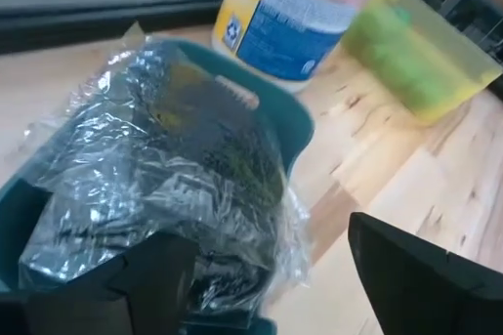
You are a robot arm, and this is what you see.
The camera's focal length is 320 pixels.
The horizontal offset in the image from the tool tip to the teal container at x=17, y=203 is 86 mm left.
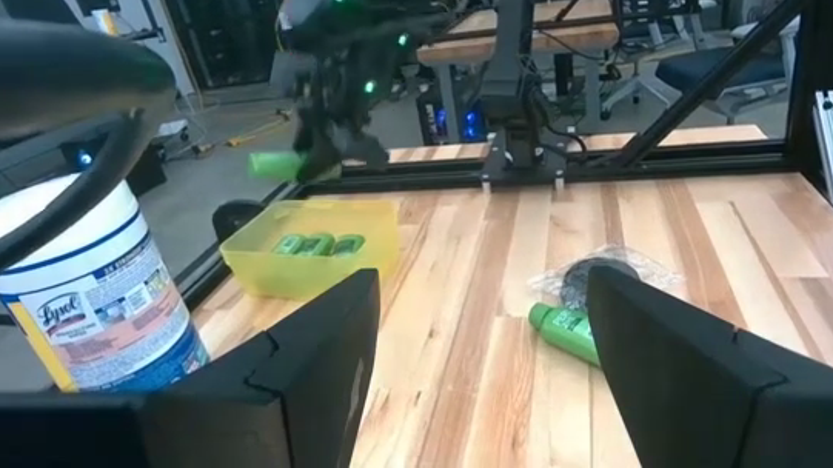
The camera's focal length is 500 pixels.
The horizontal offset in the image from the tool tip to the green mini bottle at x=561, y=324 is 91 mm right.
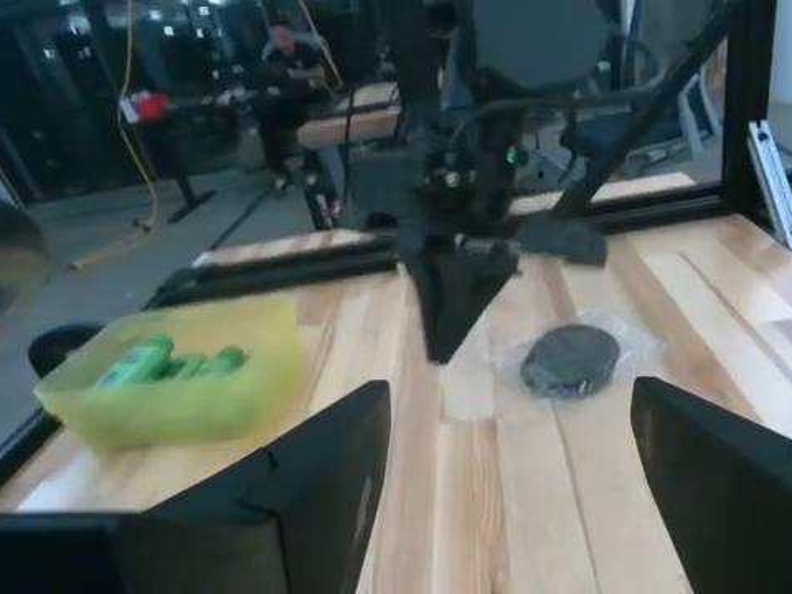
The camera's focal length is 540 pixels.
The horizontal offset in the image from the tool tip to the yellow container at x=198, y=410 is 224 mm left.
